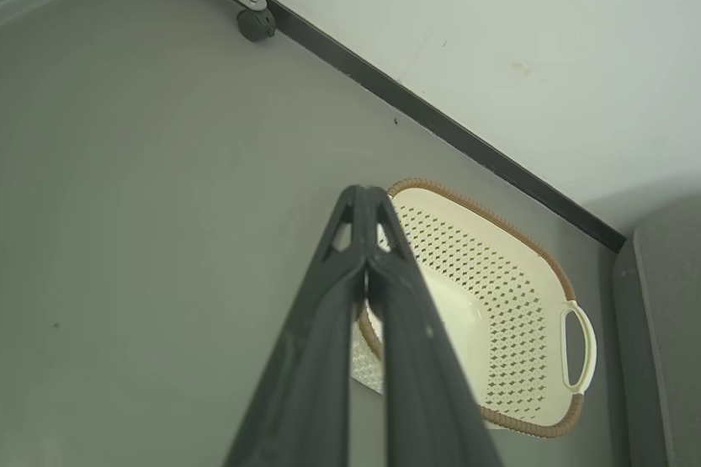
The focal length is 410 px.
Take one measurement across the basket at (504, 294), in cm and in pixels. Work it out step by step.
Physical size ≈ 28.4 cm
Opposite edges: (464, 197), (563, 434)
Size in pixels = sqrt((563 - 464)^2 + (434 - 197)^2) = 257 px
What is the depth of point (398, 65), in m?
0.756
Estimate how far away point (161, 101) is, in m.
0.581
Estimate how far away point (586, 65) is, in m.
0.646
